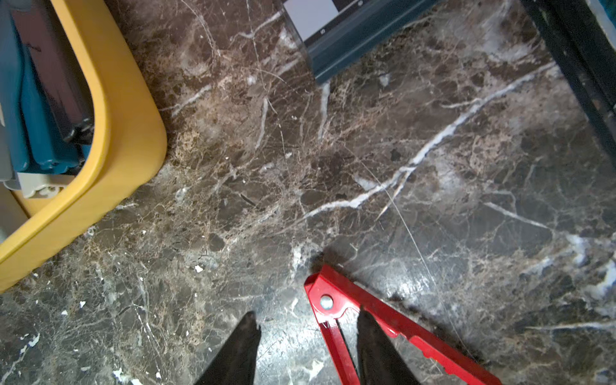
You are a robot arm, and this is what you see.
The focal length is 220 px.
Please determine whether the spot at (530, 163) is closer to the camera than the spot at (186, 362). Return a boolean.
Answer: true
Tell me how far into the scene the spot at (328, 188) sits, measured from the camera. In cm, please.
Answer: 18.2 cm
How far off is the spot at (235, 87) from whoever took this picture, in cm?
Answer: 19.4 cm
From where this photo was taken, how far away is the spot at (79, 116), in cm?
Answer: 15.4 cm
Can you tell how far the spot at (471, 330) is from the camera, in cm?
Answer: 16.5 cm
Estimate the camera's range to the spot at (551, 286). In cm, please.
Answer: 15.4 cm
